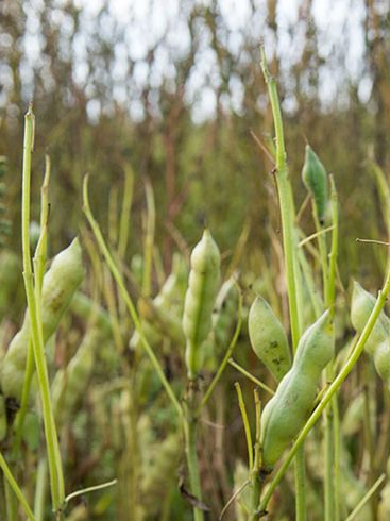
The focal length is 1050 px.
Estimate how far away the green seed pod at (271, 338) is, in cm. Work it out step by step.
Edge pixels: (255, 297), (281, 380)
Real size ≈ 2.6 cm
Size in the image = √((281 - 255)² + (380 - 297)²) = 87 px
Distance from the camera = focal length · real size / size in the image = 1050 · 2.6 / 87 = 31.4 cm
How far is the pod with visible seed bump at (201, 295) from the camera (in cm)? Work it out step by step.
Edge pixels: (210, 233), (190, 378)
Real size ≈ 5.2 cm
Size in the image = √((210 - 190)² + (378 - 233)²) = 146 px
Distance from the camera = focal length · real size / size in the image = 1050 · 5.2 / 146 = 37.4 cm
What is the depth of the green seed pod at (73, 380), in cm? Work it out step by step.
Edge pixels: (100, 331), (56, 419)
Real size ≈ 4.7 cm
Size in the image = √((100 - 56)² + (419 - 331)²) = 98 px
Distance from the camera = focal length · real size / size in the image = 1050 · 4.7 / 98 = 50.4 cm
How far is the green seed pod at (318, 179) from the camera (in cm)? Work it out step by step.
Edge pixels: (305, 146), (328, 217)
Real size ≈ 2.6 cm
Size in the image = √((328 - 305)² + (217 - 146)²) = 75 px
Distance from the camera = focal length · real size / size in the image = 1050 · 2.6 / 75 = 36.4 cm
